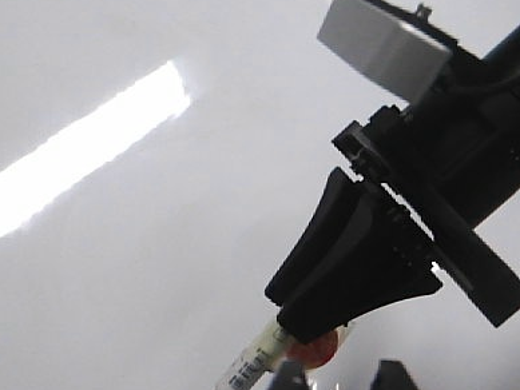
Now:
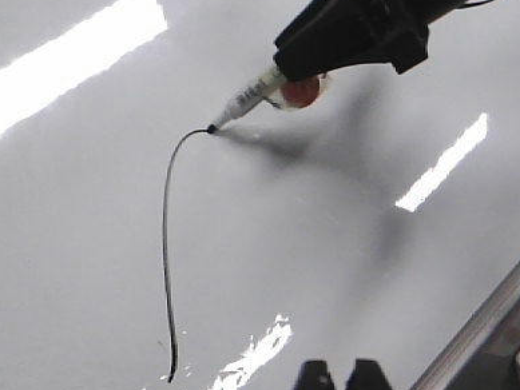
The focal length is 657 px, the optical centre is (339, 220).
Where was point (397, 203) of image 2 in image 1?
hidden
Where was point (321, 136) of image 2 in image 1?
hidden
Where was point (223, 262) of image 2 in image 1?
hidden
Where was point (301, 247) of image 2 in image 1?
hidden
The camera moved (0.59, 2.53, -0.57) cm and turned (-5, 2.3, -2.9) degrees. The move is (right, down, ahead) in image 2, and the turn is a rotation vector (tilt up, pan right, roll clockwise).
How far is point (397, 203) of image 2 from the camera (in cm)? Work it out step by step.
Same point in image 1: hidden, so can't triangulate
Depth by eye ≈ 48.2 cm
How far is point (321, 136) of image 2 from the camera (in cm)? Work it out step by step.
Same point in image 1: hidden, so can't triangulate
Depth by eye ≈ 47.4 cm
